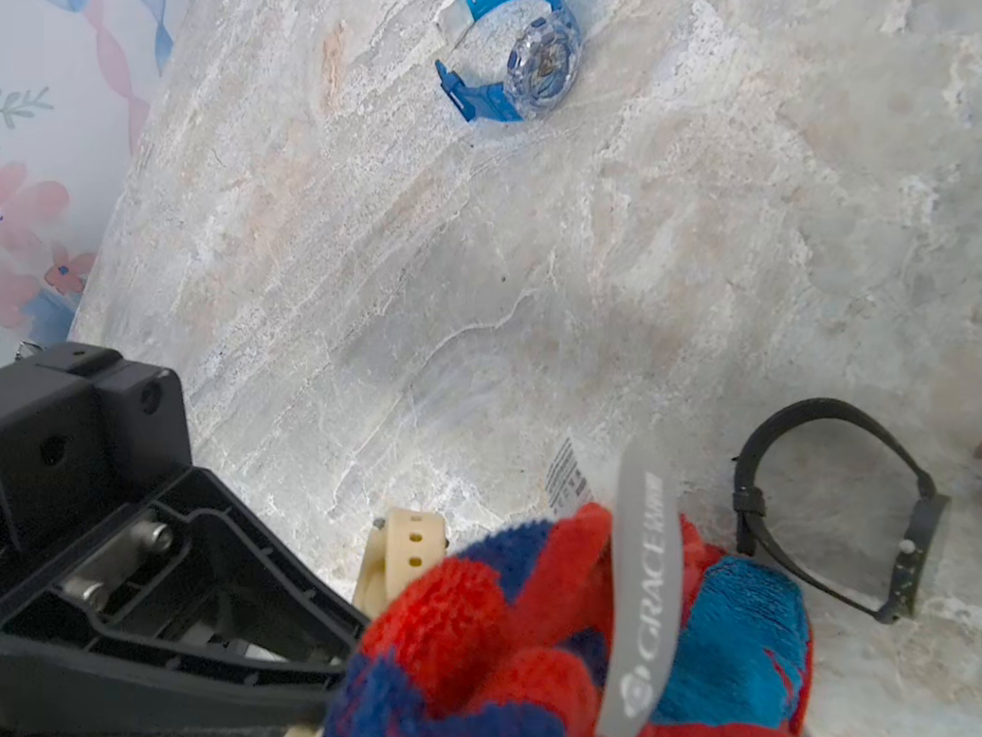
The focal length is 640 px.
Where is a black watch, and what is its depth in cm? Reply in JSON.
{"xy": [824, 407], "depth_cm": 24.4}
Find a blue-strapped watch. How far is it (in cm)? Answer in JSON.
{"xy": [545, 55], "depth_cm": 30.5}
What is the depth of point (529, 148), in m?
0.335
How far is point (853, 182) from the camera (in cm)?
25.3
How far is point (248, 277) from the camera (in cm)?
44.5
